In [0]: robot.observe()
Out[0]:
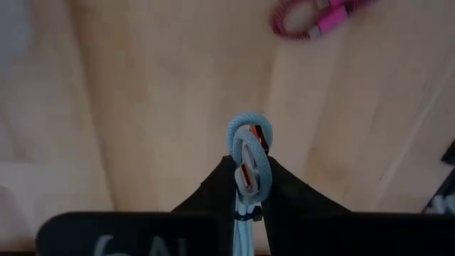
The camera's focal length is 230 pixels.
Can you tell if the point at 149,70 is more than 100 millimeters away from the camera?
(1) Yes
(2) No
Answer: 1
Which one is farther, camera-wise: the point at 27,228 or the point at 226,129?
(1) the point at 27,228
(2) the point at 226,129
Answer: 1
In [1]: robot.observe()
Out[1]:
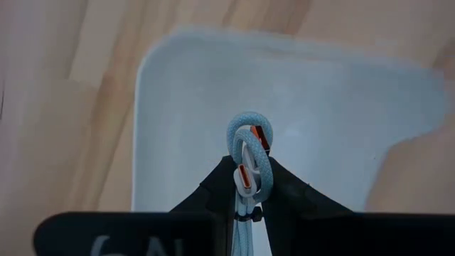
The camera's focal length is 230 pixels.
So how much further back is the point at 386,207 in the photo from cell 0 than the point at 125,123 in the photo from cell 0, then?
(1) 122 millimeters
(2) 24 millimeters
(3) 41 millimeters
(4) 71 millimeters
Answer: 4
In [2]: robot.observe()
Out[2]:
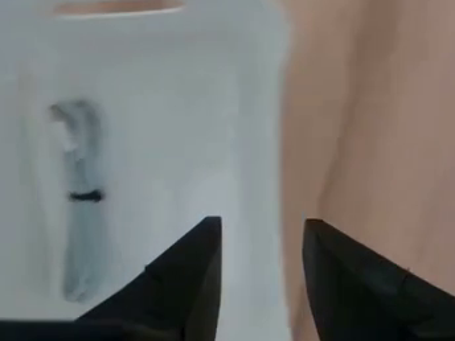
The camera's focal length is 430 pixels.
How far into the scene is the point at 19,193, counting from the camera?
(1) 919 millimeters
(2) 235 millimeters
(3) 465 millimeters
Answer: 2
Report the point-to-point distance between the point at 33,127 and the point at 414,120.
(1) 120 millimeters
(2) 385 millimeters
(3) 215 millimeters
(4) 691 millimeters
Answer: 3
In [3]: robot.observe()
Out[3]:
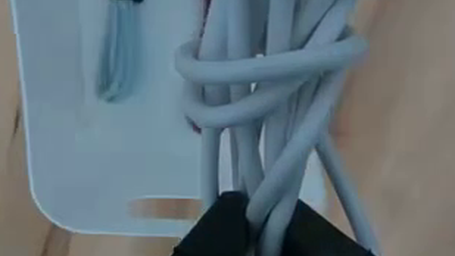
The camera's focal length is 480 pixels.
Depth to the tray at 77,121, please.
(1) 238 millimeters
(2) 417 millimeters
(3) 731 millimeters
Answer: 1
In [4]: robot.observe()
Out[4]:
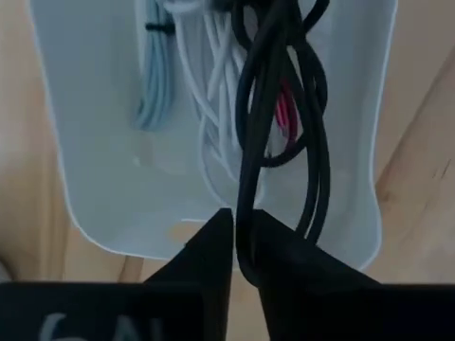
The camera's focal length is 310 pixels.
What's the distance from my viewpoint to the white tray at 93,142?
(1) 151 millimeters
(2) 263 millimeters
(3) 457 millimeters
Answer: 1
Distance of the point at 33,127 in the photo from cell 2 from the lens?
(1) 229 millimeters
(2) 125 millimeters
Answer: 1
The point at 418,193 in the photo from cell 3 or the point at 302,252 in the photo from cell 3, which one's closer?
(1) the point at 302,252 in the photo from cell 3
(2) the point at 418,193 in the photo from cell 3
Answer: 1
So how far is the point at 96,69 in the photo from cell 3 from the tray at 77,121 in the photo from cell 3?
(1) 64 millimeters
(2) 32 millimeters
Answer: 2
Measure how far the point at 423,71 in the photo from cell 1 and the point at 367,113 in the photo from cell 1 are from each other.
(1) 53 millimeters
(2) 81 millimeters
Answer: 1
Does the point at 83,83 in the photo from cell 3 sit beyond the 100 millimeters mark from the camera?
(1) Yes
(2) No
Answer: 1
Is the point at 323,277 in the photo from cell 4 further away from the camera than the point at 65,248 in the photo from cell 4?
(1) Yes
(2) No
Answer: 2
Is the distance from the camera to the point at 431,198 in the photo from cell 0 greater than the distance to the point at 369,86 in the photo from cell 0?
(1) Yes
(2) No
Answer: 1
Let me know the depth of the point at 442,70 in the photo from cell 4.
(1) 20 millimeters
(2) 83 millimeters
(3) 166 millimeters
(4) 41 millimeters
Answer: 3
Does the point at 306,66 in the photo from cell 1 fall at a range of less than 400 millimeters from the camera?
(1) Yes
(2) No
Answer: 1
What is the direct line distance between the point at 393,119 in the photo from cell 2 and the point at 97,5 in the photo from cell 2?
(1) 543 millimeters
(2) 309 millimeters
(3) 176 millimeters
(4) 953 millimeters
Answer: 3
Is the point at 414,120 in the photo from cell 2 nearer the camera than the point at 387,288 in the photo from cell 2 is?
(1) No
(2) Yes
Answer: 1
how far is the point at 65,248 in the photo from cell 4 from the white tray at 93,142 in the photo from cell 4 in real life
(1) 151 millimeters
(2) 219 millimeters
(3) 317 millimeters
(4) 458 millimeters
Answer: 1
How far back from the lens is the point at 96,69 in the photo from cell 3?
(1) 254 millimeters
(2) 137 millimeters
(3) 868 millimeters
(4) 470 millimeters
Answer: 1
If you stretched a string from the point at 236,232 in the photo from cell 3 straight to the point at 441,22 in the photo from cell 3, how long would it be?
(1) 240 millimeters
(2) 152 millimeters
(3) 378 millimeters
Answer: 1
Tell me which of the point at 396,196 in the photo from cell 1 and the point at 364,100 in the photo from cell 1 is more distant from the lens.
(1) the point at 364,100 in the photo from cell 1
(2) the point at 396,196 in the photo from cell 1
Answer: 2
